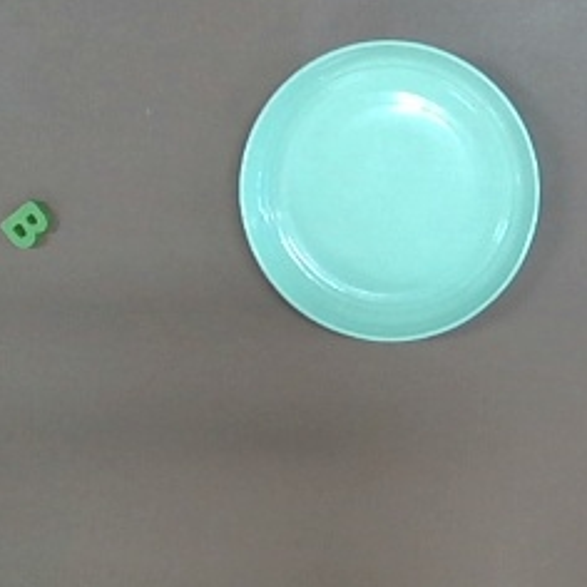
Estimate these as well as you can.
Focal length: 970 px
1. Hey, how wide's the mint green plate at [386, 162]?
0.198 metres.
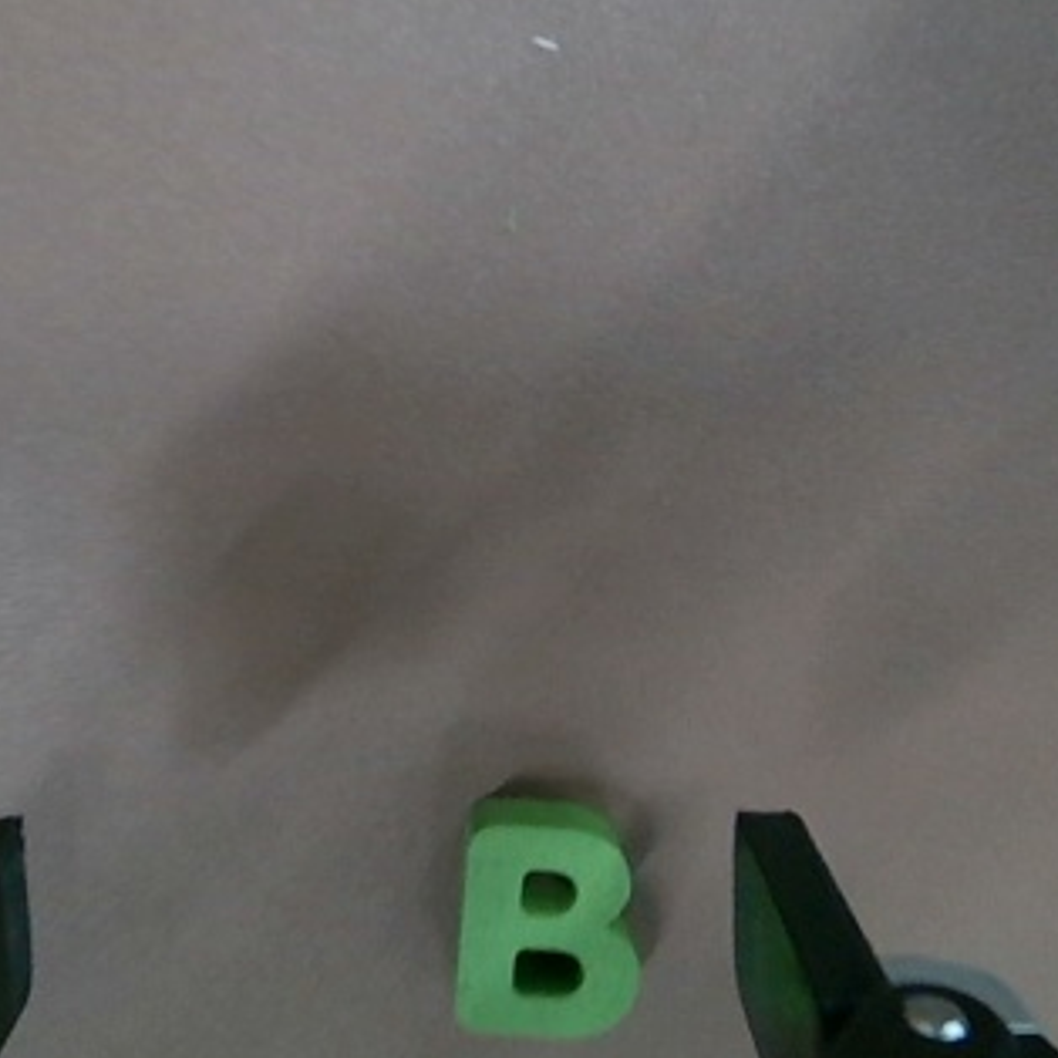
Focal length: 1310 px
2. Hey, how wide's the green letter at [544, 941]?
0.022 metres.
